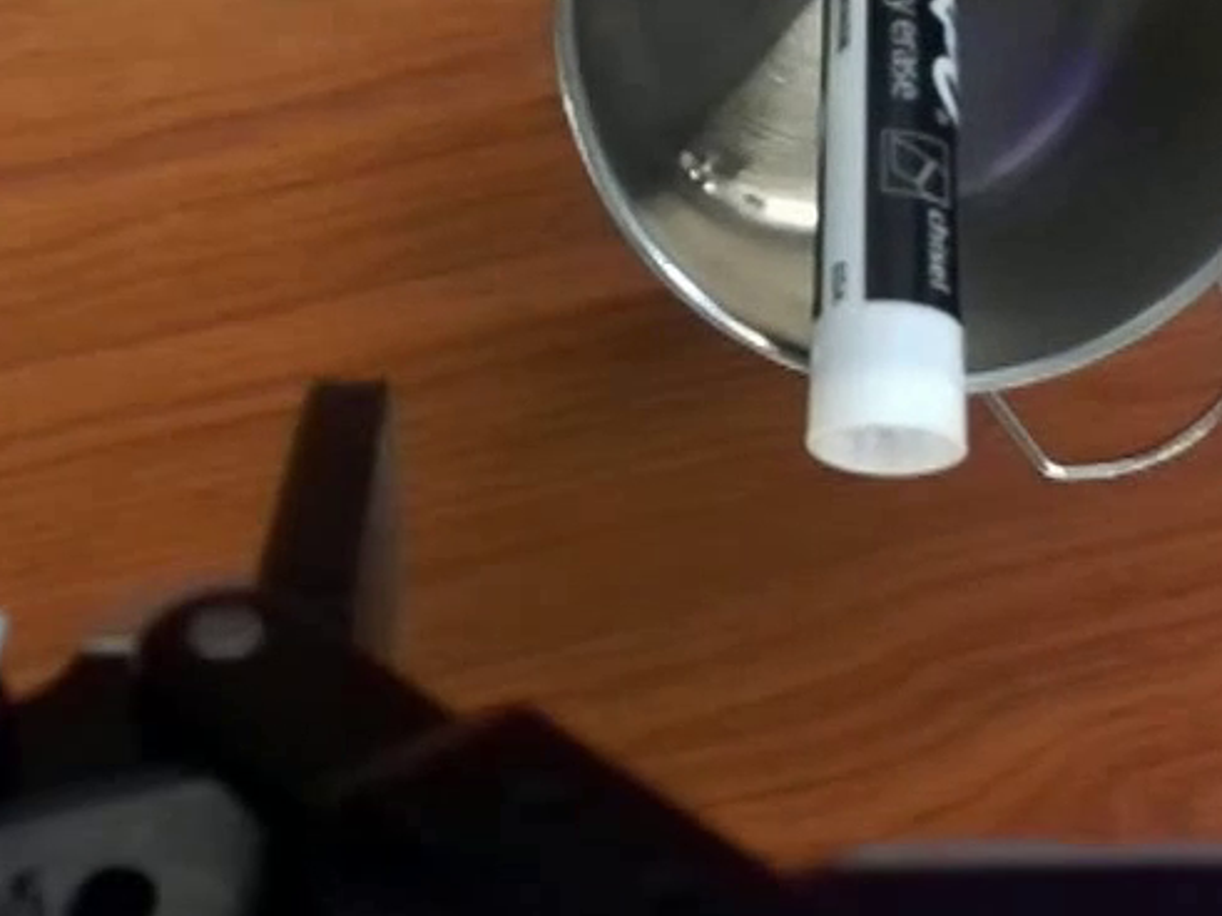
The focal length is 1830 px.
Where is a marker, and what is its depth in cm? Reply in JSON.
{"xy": [884, 429], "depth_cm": 19.8}
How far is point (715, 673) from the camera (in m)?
0.32
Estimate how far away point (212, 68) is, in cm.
29.0
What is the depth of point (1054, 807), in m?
0.33
